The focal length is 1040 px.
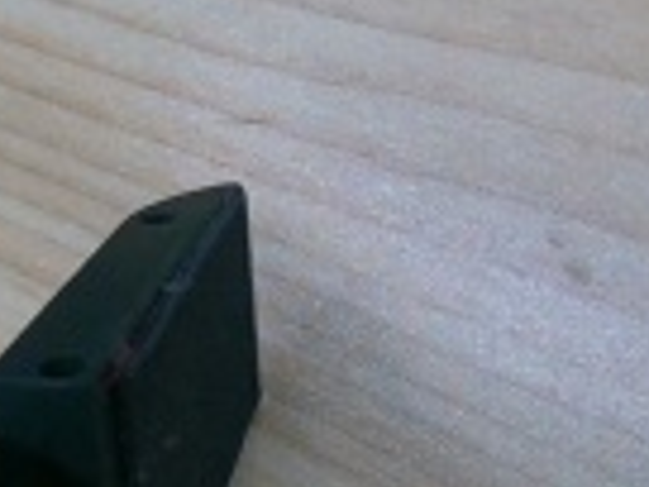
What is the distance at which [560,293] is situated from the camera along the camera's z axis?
0.109 m

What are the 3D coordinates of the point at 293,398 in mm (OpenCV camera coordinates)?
(-3, 16, 108)

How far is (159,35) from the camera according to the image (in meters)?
0.131

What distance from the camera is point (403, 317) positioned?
0.361 ft

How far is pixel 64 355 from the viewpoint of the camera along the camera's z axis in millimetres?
64

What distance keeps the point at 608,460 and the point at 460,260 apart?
2.6 centimetres

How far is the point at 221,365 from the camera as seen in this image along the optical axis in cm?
8.3

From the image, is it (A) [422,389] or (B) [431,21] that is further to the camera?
(B) [431,21]

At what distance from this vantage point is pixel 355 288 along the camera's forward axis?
4.41 inches

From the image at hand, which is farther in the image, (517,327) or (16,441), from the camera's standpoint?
(517,327)

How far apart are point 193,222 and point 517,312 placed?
0.040 meters

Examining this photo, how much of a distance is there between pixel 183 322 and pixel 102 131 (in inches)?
2.24

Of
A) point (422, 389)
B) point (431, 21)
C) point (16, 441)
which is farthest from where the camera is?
point (431, 21)

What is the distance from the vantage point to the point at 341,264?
11.4 cm

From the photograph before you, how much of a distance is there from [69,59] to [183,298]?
65 mm

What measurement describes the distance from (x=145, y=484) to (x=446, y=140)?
0.065 meters

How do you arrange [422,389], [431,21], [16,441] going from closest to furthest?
[16,441], [422,389], [431,21]

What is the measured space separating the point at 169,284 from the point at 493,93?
0.059 metres

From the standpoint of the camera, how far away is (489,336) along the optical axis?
0.353 feet

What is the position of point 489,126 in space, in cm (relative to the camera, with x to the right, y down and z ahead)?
(1.9, -1.4, 11.9)

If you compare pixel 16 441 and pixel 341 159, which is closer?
pixel 16 441

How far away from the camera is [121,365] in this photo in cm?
6.4

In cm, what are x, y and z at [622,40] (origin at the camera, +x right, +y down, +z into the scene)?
(3.6, -2.5, 12.2)
